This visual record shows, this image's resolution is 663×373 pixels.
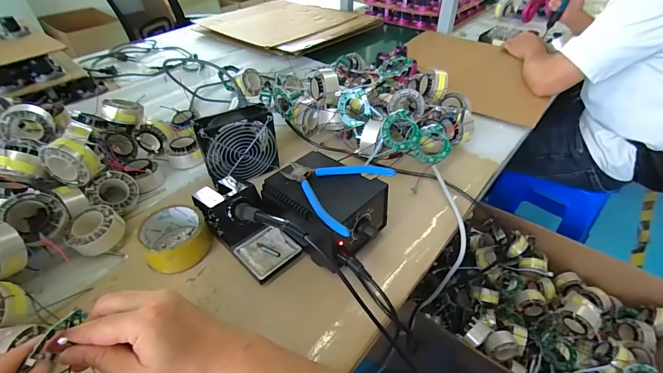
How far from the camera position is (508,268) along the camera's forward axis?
85.9 cm

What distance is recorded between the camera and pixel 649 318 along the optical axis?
0.773 metres

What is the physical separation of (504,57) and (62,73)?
121.8cm

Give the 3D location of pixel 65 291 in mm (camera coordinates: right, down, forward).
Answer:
(-339, 134, 413)

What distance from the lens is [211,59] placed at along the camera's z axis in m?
1.029

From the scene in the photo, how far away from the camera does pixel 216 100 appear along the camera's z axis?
0.799m

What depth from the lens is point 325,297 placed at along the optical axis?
16.12 inches

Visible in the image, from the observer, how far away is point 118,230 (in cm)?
45.6

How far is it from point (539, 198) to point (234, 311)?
4.709 feet

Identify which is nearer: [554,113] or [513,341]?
[513,341]

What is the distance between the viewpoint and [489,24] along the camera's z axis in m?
1.161

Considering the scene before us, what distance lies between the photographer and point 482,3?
139.1 cm

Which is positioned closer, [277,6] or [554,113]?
[554,113]

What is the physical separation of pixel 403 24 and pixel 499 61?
0.452 m

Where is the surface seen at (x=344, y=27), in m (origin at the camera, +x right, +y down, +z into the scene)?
(0.047, -0.576, 1.174)

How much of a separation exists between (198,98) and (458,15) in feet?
3.543

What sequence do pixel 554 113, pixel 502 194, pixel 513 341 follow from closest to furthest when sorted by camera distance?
pixel 513 341
pixel 554 113
pixel 502 194

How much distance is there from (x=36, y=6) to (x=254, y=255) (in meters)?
2.671

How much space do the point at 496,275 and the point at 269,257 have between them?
69.1 cm

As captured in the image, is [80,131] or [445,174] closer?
[80,131]

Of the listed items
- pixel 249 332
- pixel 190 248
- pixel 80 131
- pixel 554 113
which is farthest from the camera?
pixel 554 113

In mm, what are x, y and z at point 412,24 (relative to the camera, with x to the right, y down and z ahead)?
(317, -631, 1268)

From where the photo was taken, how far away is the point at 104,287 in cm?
41.5
